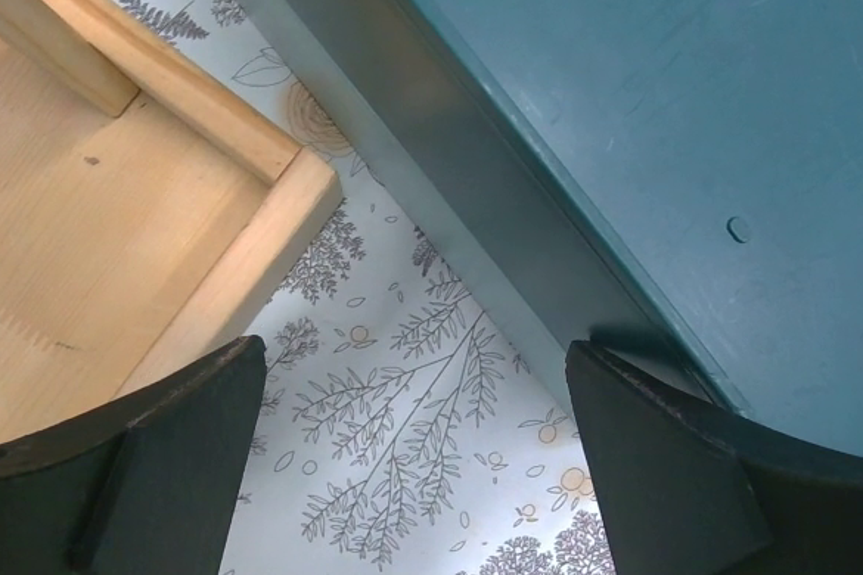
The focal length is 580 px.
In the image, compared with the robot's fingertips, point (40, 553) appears lower.
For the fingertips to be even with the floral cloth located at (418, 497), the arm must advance 0.9 cm.
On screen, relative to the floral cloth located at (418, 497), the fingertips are higher.
